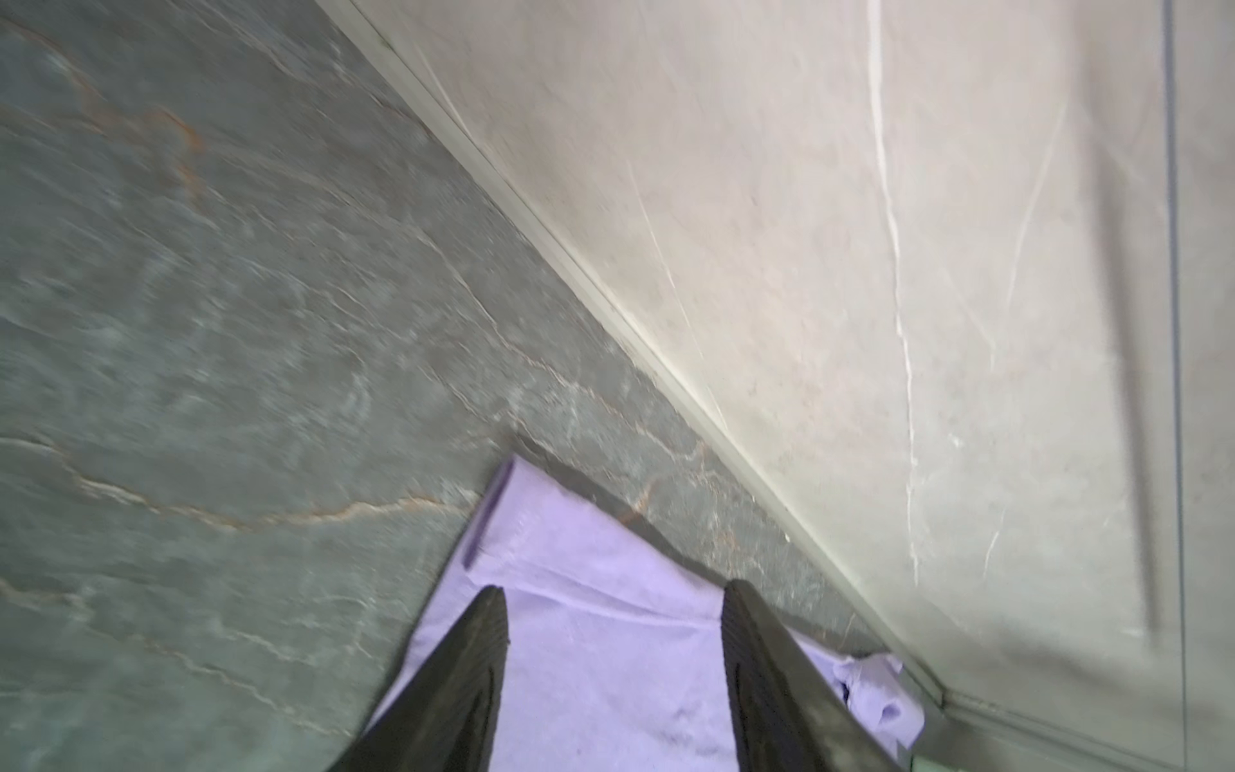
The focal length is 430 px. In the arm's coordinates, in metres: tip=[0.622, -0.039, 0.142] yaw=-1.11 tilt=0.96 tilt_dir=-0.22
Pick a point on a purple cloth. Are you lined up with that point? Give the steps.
Purple cloth: pixel (602, 668)
Going straight down, the gripper lands at: (418, 548)
Error right in the picture ≈ 0.104 m
Error up in the picture ≈ -0.068 m
Picture right, in the arm's axes = (cos(yaw), sin(yaw)) = (cos(-1.11), sin(-1.11)) = (0.445, -0.896)
Picture up, in the arm's axes = (-sin(yaw), cos(yaw)) = (0.896, 0.445)
Move = error right × picture right + error up × picture up = 0.104 × (0.445, -0.896) + (-0.068) × (0.896, 0.445) = (-0.015, -0.123) m
New position = tip + move = (0.622, -0.039) + (-0.015, -0.123) = (0.607, -0.162) m
Length of the move = √((-0.015)² + (-0.123)²) = 0.124 m
Lined up (within 0.02 m)? 0.124 ≥ 0.02, so no
